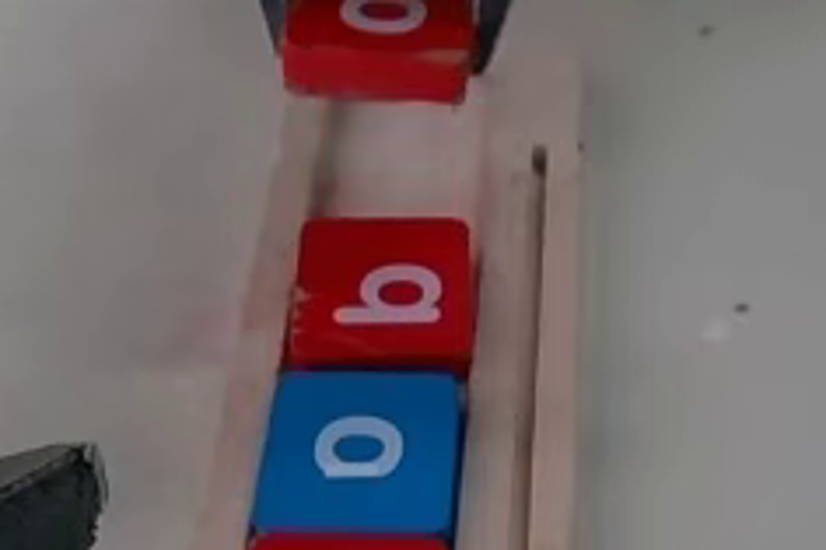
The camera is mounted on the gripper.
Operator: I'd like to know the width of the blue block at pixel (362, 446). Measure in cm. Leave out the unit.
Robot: 3.1
